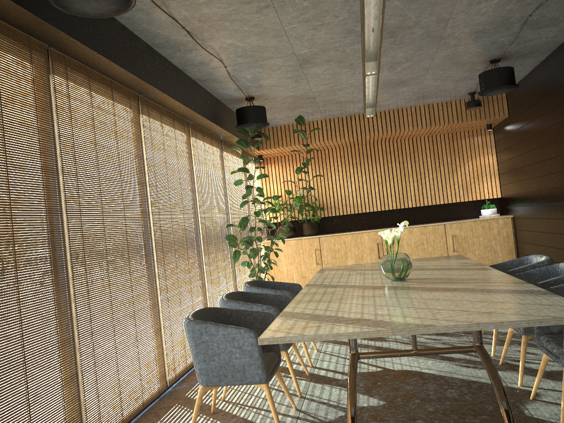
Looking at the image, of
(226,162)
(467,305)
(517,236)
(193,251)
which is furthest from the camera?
(517,236)

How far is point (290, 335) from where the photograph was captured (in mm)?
2783

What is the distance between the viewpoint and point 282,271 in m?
10.0

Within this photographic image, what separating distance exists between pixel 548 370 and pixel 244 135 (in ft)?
15.5

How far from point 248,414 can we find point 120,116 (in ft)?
9.65

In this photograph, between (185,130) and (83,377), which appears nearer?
(83,377)

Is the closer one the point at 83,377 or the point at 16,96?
the point at 16,96

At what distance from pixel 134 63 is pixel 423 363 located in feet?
13.4

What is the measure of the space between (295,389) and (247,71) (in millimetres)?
3747

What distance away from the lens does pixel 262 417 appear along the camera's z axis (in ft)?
13.2

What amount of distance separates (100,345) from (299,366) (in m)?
2.29

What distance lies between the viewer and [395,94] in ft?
26.4

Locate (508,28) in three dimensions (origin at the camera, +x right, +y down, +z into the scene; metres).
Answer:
(2.57, -2.07, 5.55)

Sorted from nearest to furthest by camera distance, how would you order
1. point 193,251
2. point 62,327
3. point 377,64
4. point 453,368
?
point 62,327, point 377,64, point 453,368, point 193,251

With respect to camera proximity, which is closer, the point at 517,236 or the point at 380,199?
the point at 517,236

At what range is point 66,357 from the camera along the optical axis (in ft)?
11.3

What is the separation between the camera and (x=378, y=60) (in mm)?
4229

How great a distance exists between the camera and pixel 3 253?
2963 millimetres

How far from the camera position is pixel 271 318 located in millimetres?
4163

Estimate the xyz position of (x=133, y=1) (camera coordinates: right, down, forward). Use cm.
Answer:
(-94, -133, 309)

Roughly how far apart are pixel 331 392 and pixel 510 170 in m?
6.48

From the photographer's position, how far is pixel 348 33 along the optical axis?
5.15 meters

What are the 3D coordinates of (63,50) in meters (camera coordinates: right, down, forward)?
(-1.67, -1.23, 3.74)
